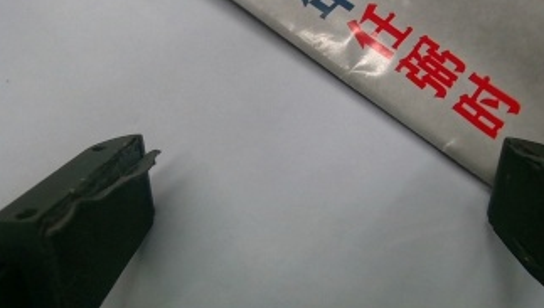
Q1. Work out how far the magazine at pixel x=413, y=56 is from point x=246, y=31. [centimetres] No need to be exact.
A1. 5 cm

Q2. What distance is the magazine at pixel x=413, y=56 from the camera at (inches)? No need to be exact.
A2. 4 in

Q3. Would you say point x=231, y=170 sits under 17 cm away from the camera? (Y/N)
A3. Y

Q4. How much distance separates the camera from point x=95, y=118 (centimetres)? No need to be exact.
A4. 11 cm

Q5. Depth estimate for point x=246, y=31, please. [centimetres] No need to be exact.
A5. 12 cm

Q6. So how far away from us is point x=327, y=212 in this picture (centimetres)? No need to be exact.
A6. 10 cm

